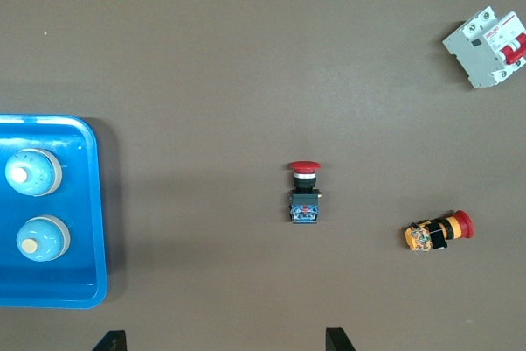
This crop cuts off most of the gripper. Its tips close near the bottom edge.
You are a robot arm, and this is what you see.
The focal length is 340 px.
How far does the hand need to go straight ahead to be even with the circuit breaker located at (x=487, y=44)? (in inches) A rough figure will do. The circuit breaker located at (x=487, y=44) is 8 inches ahead.
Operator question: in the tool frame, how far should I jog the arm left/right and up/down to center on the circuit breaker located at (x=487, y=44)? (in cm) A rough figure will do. The alignment correction needed for the circuit breaker located at (x=487, y=44) in gripper coordinates is 27 centimetres right and 21 centimetres up.
